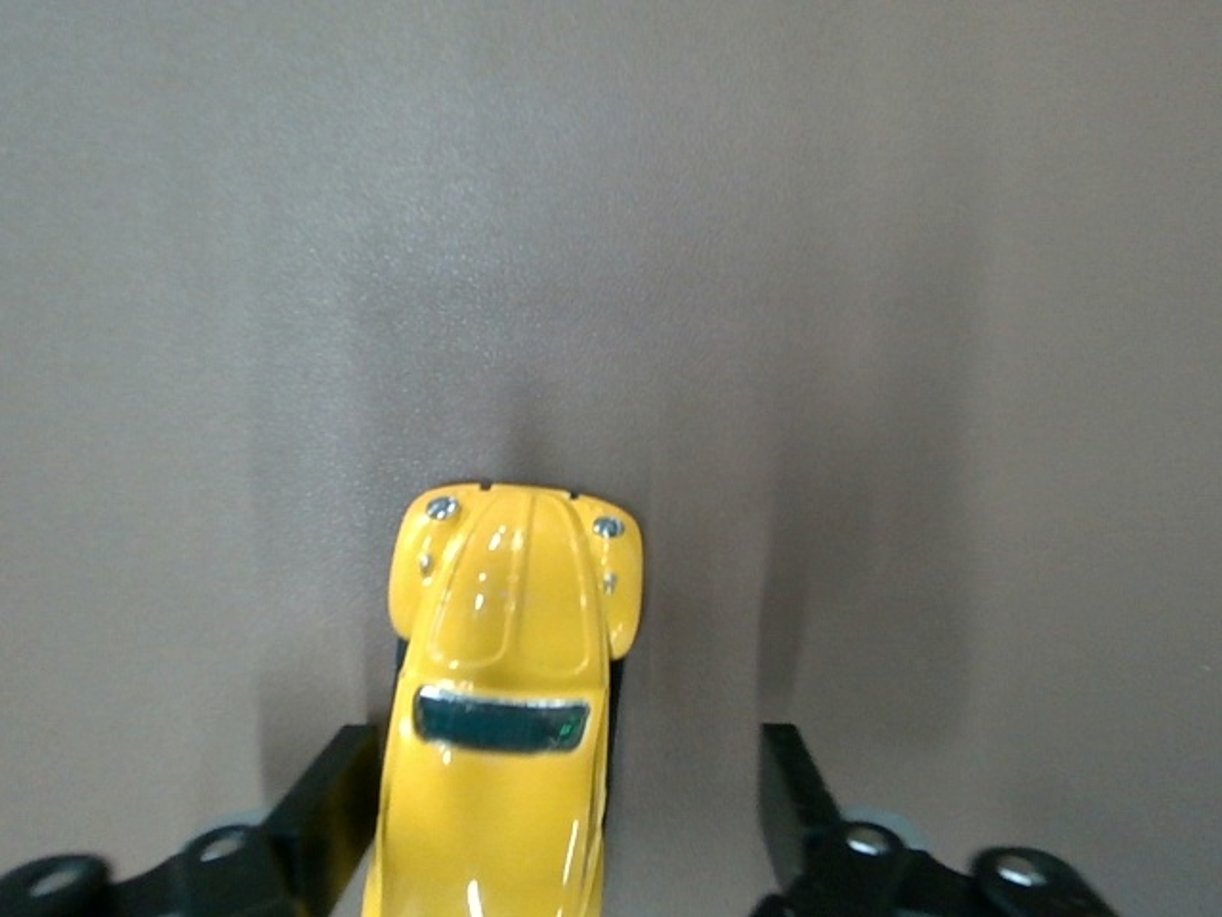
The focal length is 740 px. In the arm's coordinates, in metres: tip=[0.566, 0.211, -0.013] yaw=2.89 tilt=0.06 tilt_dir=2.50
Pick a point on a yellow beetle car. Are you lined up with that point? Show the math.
Yellow beetle car: at (516, 581)
Going straight down, the gripper lands at: (570, 746)
Offset right in the picture ≈ -0.008 m
Offset up in the picture ≈ 0.047 m
Picture right, in the arm's axes = (cos(yaw), sin(yaw)) = (cos(2.89), sin(2.89)) = (-0.969, 0.249)
Picture up, in the arm's axes = (-sin(yaw), cos(yaw)) = (-0.249, -0.969)
Move = offset right × picture right + offset up × picture up = -0.008 × (-0.969, 0.249) + 0.047 × (-0.249, -0.969) = (-0.004, -0.048) m
New position = tip + move = (0.566, 0.211) + (-0.004, -0.048) = (0.562, 0.163) m
Length of the move = √((-0.004)² + (-0.048)²) = 0.048 m
Lined up (within 0.02 m)? 0.048 ≥ 0.02, so no
